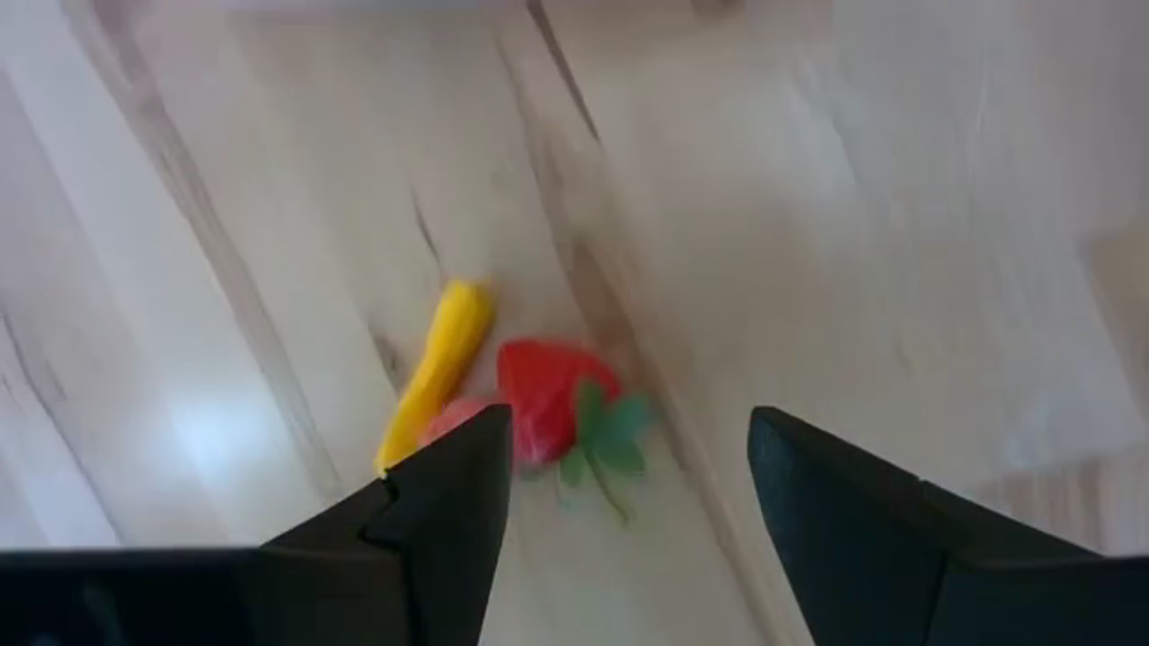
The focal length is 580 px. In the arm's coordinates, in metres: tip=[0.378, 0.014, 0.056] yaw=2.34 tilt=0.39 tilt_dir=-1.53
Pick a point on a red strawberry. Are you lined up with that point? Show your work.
Red strawberry: at (544, 366)
Where the gripper would land: (670, 384)
Error right in the image ≈ -0.032 m
Error up in the image ≈ 0.006 m
Image right, in the arm's axes = (cos(yaw), sin(yaw)) = (cos(2.34), sin(2.34)) = (-0.696, 0.718)
Image up, in the arm's axes = (-sin(yaw), cos(yaw)) = (-0.718, -0.696)
Move = error right * image right + error up * image up = -0.032 * (-0.696, 0.718) + 0.006 * (-0.718, -0.696) = (0.018, -0.027) m
New position = tip + move = (0.378, 0.014) + (0.018, -0.027) = (0.396, -0.013) m
Distance to move = sqrt(0.018^2 + (-0.027)^2) = 0.032 m
Lined up (within 0.02 m)? 0.032 >= 0.02, so no
